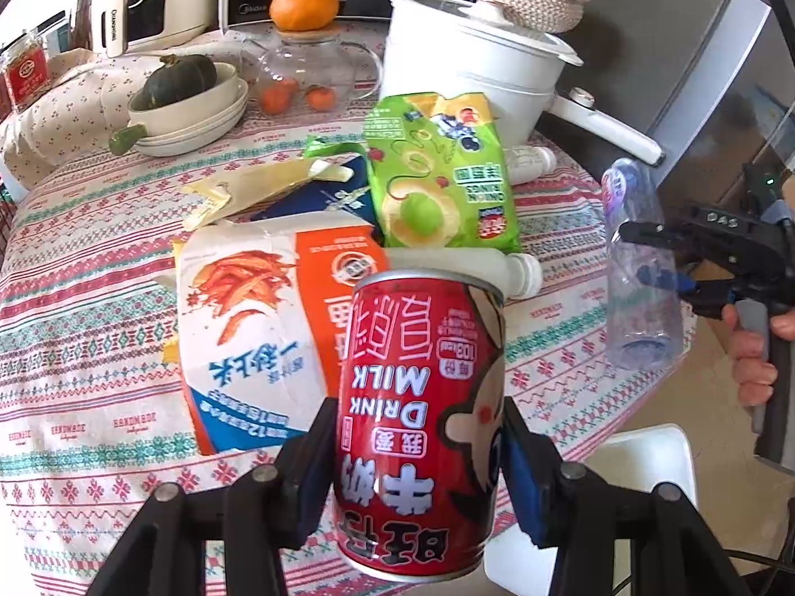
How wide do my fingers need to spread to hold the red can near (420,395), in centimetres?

The red can near (420,395): about 4.5 centimetres.

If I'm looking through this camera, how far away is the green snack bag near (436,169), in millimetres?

Its depth is about 281 millimetres.

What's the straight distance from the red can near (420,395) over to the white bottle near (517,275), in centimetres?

Straight line: 20.6 centimetres.

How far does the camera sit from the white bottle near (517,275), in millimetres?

266 millimetres, roughly.

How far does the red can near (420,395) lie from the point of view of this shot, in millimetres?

About 83 millimetres from the camera.

